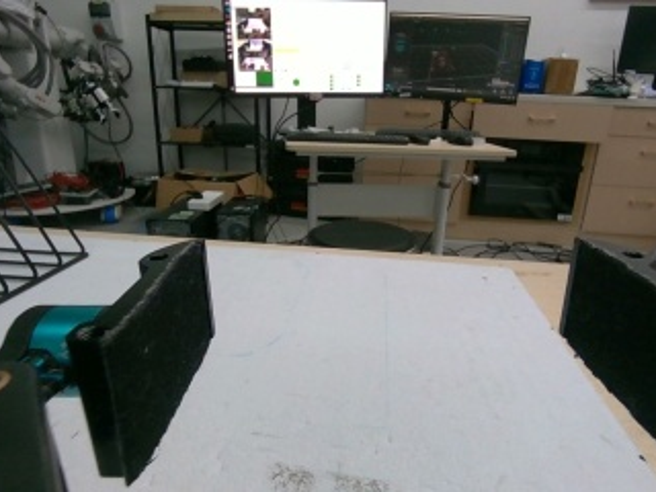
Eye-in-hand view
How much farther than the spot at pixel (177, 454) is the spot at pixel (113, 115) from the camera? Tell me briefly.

Roughly 2.65 meters farther from the camera.

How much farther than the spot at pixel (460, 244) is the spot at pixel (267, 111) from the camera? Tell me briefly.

Roughly 0.55 meters farther from the camera.

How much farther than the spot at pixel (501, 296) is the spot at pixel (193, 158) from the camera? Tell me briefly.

Roughly 2.97 meters farther from the camera.

